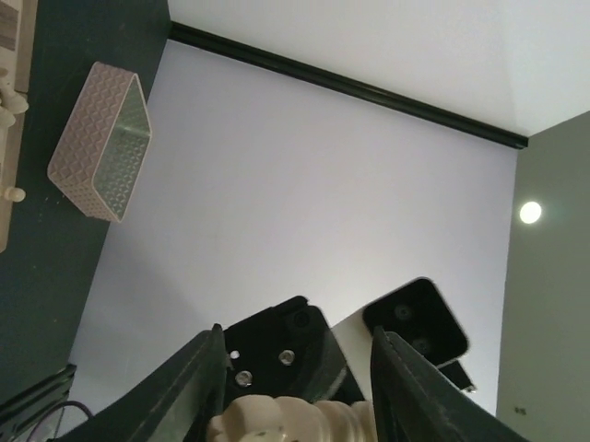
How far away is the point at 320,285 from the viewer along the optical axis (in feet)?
2.653

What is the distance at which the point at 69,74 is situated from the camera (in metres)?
0.409

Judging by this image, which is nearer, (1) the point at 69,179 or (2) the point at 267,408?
(2) the point at 267,408

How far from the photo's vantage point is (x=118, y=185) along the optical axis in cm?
59.0

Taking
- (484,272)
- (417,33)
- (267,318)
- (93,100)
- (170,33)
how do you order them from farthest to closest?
(484,272) → (170,33) → (417,33) → (93,100) → (267,318)

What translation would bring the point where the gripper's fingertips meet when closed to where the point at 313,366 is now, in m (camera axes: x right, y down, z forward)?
(0.006, 0.024, 0.048)

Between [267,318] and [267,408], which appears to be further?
[267,318]

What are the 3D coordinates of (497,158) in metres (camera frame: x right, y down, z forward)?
(0.541, -0.174, 0.967)

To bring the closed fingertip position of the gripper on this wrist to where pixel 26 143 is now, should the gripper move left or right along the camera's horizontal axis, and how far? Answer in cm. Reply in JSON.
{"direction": "left", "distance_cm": 27.3}

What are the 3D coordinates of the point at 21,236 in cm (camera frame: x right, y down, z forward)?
(-30.2, 1.4, 39.3)

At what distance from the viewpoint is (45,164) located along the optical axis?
0.404 m

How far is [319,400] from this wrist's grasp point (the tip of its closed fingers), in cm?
3.5

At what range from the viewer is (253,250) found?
789mm

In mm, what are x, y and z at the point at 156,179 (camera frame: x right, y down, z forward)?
(-297, -94, 763)

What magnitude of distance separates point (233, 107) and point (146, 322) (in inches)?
19.85

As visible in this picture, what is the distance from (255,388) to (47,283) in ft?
1.484

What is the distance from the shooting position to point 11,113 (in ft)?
0.881

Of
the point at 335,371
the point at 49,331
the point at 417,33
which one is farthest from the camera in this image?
the point at 417,33

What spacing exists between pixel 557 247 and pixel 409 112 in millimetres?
469

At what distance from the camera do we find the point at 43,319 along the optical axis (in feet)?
1.628

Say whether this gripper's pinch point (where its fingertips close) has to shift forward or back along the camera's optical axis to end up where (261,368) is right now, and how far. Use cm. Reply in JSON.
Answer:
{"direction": "forward", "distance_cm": 6.7}

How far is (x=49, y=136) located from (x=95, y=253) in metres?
0.294

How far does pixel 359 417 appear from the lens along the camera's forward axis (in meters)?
0.097

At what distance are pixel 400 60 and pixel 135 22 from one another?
1.744 feet

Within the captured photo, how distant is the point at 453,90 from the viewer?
2.786 ft

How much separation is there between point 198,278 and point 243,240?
12.3 centimetres
